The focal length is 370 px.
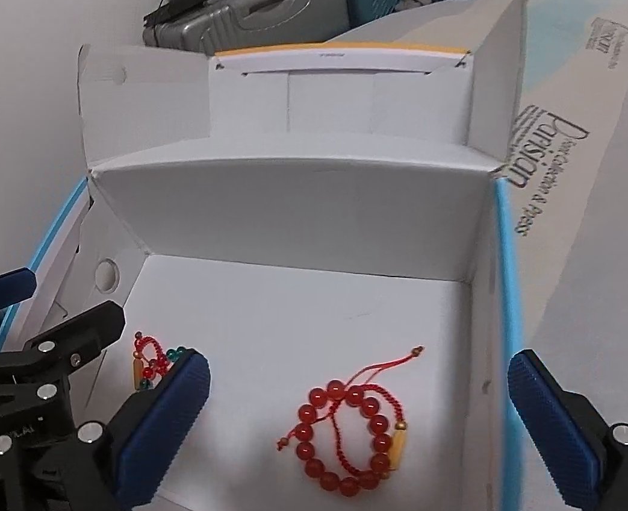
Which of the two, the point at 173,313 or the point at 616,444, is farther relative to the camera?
the point at 173,313

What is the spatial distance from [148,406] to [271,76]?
439 millimetres

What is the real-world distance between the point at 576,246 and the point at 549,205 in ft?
0.186

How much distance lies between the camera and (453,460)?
0.682 feet

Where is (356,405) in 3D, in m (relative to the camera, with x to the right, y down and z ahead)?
(0.027, 0.103, 0.240)

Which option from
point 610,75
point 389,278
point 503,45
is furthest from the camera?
point 610,75

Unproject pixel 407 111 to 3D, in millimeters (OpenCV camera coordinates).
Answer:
(107, -171, 404)

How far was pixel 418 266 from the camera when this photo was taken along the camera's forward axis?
0.283 metres

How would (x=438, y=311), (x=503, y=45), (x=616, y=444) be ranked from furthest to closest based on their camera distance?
1. (x=438, y=311)
2. (x=503, y=45)
3. (x=616, y=444)

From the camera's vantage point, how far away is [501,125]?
0.685ft

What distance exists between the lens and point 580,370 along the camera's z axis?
0.712ft

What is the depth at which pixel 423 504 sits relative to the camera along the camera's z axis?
194 mm

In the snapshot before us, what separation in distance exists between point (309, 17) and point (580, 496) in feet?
2.918

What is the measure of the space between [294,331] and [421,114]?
0.945ft

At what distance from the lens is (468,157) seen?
0.734 feet

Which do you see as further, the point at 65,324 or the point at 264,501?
the point at 264,501

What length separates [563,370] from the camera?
221 millimetres

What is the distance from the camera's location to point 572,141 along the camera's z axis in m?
0.377

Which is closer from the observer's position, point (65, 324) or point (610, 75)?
point (65, 324)

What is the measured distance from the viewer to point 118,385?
289mm

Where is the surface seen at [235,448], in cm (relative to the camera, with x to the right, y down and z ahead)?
(-6.2, 14.0, 24.2)

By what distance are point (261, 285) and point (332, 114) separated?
23.5 cm

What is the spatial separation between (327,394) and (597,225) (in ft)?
1.002
